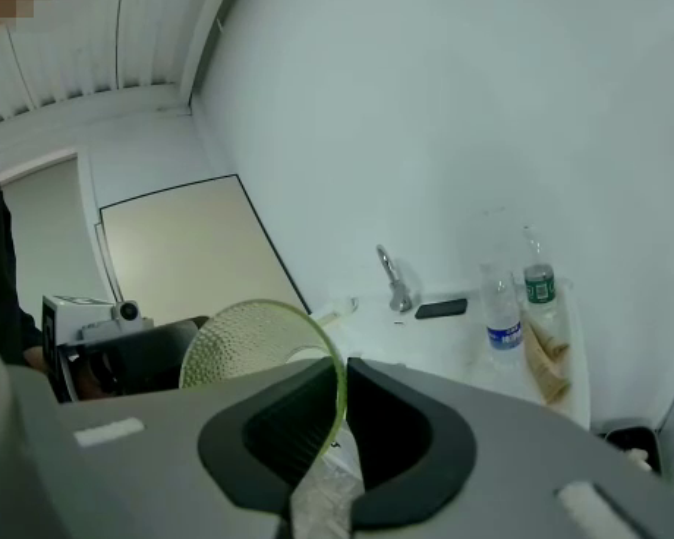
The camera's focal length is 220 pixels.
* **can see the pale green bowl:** yes
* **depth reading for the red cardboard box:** red cardboard box not visible
